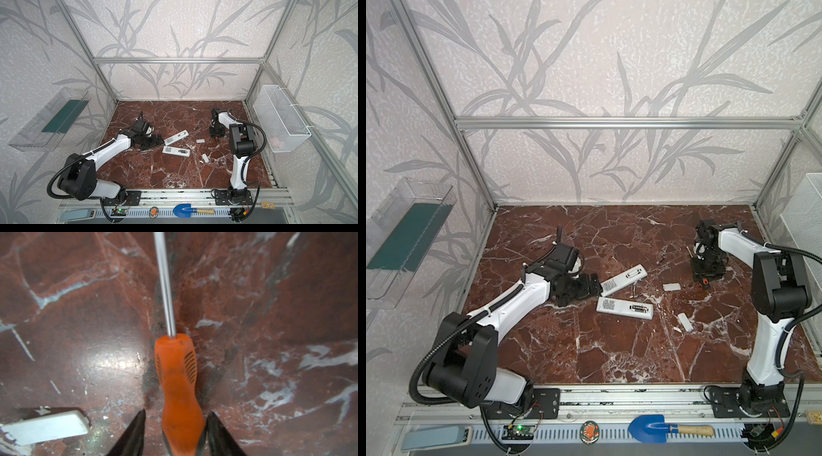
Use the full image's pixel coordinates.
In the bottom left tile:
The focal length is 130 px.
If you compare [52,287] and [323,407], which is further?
[323,407]

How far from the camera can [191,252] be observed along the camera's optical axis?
5.8 centimetres

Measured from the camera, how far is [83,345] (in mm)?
79

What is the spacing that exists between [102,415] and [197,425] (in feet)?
0.269

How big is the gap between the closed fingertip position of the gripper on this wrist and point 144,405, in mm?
25

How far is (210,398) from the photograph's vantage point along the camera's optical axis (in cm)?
9.7

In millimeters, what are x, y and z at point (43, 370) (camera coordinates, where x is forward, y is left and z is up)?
(88, 91, -16)

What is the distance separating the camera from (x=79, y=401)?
0.329 feet

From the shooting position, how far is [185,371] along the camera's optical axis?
0.063 metres

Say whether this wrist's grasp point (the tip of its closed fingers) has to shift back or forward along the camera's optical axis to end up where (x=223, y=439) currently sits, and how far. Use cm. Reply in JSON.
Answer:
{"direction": "back", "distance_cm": 2.9}

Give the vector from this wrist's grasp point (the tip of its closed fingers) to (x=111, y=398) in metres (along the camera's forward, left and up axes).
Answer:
(0.004, 0.048, 0.012)

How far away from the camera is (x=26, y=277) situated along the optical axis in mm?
63

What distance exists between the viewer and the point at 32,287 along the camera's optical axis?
0.065 meters

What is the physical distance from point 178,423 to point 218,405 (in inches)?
1.77

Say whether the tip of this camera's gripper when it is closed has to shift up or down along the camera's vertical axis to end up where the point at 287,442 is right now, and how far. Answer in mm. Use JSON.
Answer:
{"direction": "down", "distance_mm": 35}

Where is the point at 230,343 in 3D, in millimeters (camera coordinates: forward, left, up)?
(77, -34, 1)

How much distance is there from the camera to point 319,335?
0.074 metres

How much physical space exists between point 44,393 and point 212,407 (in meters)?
0.132

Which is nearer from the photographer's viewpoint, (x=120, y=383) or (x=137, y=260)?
(x=137, y=260)

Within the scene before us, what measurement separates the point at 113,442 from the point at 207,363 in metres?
0.119

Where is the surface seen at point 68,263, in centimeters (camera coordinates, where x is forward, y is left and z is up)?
(6.1, 5.1, 3.7)

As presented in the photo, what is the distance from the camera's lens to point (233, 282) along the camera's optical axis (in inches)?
2.48

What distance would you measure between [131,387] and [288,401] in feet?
0.396

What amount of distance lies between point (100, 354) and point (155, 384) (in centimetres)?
4.2

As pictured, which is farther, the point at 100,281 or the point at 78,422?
the point at 78,422
